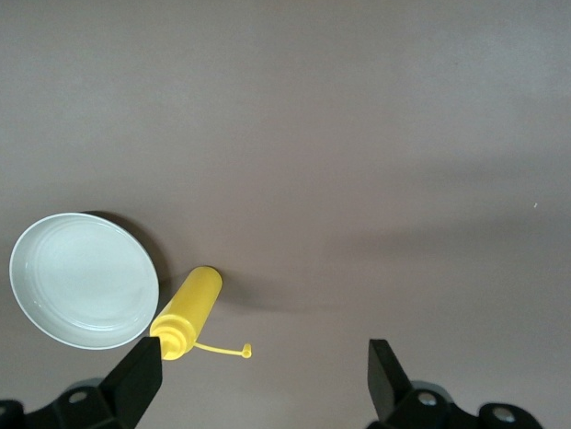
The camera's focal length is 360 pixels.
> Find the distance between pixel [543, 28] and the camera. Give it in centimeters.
roughly 40.0 centimeters
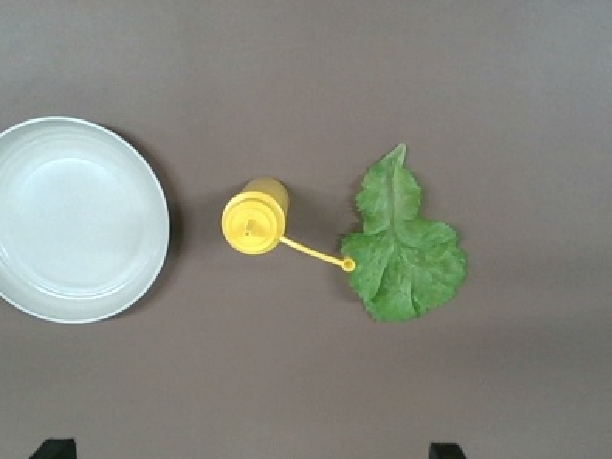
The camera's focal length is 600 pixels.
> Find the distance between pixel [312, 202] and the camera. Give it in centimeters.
roughly 58.5 centimeters
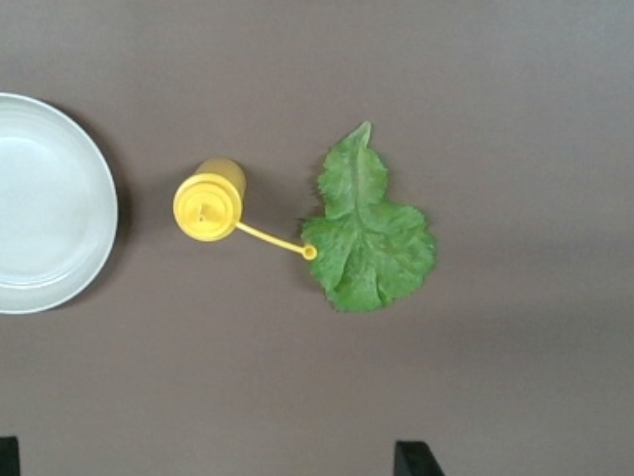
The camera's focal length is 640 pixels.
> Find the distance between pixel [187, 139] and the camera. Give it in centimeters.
roughly 56.2 centimeters
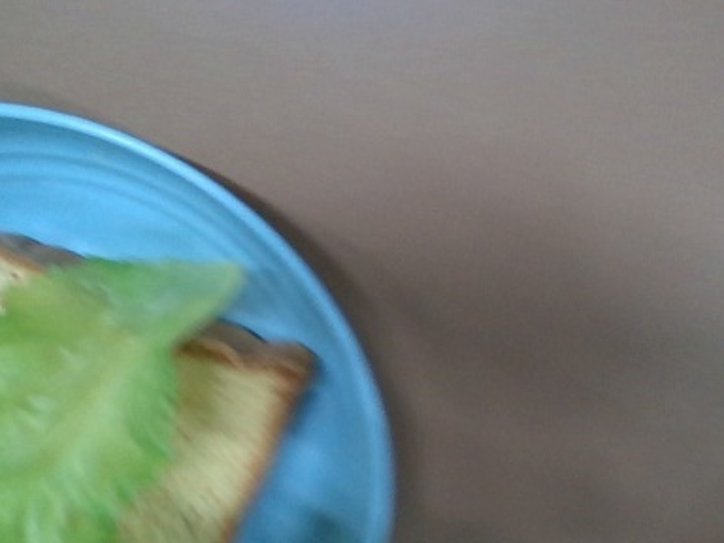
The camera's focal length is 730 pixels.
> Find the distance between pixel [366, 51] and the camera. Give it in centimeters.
roughly 19.2 centimeters
